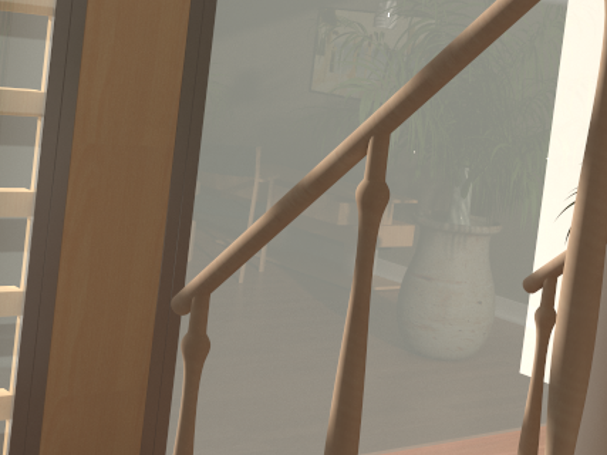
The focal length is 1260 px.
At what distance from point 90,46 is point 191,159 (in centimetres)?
53

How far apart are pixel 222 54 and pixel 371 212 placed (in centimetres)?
243

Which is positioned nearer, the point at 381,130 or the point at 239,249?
the point at 381,130

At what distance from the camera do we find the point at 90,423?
4.17 metres

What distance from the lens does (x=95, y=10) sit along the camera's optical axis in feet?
12.8

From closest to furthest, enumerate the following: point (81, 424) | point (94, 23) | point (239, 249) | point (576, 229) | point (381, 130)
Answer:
point (576, 229)
point (381, 130)
point (239, 249)
point (94, 23)
point (81, 424)

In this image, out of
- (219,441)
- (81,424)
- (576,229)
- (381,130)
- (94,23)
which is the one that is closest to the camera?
(576,229)

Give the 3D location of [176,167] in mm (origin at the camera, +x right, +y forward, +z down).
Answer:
(-410, 4174, -199)

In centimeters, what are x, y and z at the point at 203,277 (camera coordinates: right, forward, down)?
(-17, 221, 9)

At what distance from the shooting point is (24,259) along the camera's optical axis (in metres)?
3.92

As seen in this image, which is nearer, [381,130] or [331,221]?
[381,130]

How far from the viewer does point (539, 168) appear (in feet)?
17.3

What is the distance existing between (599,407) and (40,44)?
1949mm

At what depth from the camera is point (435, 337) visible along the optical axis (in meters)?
5.08

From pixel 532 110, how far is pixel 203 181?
1609 mm

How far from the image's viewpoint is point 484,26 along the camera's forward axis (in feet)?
5.51

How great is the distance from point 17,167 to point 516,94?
2159 millimetres

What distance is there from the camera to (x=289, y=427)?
4.70 metres

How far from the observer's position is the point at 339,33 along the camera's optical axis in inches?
177

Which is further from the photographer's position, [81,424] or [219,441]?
[219,441]

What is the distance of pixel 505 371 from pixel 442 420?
38cm

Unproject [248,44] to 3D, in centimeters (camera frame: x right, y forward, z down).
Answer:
(-19, 426, -62)

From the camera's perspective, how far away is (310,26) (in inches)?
174
